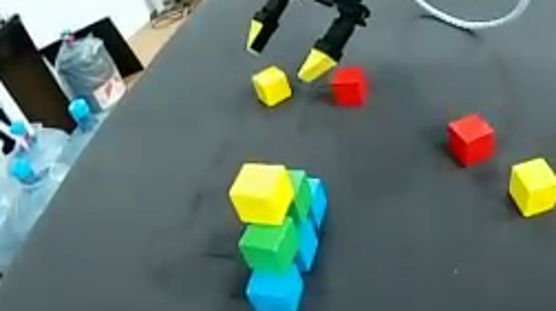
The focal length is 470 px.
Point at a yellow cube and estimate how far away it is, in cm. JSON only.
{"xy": [263, 192], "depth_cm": 30.3}
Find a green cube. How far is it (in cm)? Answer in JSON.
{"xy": [268, 245], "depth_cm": 31.1}
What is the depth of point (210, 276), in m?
0.39
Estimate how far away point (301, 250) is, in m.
0.35
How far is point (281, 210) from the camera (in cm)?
31.4
